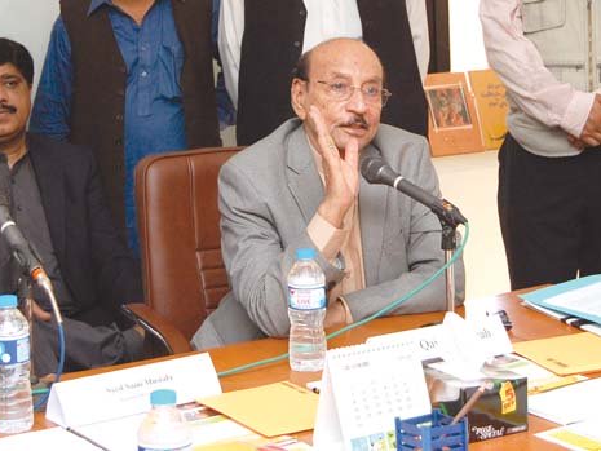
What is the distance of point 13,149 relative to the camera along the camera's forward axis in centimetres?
370

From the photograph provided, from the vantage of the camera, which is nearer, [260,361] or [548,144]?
[260,361]

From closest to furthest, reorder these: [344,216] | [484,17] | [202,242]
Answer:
1. [344,216]
2. [202,242]
3. [484,17]

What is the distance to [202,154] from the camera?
3.29 meters

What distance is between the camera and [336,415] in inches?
76.2

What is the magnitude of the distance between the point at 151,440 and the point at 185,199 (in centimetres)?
151

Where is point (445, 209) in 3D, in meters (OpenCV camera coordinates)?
(0.29, -0.03, 2.51)

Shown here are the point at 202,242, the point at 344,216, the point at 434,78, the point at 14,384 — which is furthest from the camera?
the point at 434,78

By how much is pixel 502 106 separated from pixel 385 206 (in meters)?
2.52

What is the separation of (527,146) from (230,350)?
5.31 feet

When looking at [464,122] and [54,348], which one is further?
[464,122]

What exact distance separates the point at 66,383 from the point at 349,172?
0.88m

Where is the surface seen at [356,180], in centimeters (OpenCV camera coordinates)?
(12, -10, 279)

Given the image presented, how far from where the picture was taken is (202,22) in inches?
154

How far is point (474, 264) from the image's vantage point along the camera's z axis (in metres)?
5.32

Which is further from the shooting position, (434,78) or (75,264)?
(434,78)

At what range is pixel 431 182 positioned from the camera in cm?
311

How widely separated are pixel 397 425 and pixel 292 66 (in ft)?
6.95

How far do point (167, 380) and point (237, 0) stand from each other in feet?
6.04

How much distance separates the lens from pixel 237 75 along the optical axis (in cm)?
388

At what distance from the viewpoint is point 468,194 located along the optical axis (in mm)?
5149

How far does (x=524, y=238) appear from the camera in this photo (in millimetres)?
3933

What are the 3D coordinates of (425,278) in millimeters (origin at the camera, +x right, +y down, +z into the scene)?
(282, 119, 2854)
